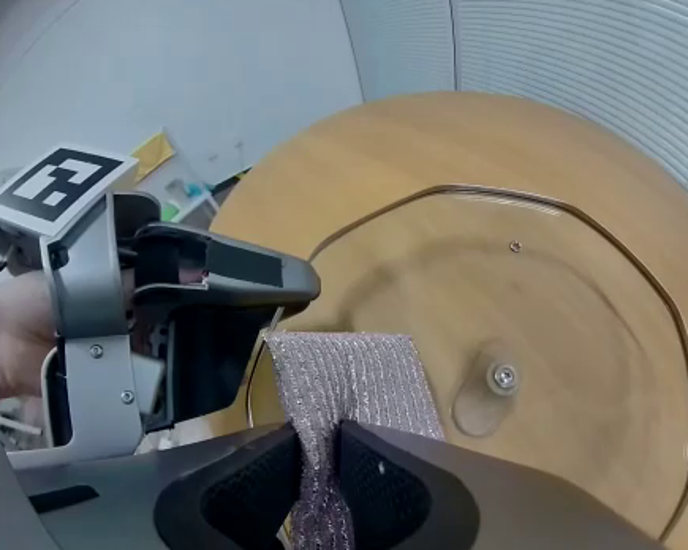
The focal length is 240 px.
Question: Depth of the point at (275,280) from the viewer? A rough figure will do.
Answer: about 13 cm

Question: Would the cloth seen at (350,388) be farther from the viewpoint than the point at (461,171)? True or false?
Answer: false

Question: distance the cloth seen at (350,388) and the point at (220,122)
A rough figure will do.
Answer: about 222 cm

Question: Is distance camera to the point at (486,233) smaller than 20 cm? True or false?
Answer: false

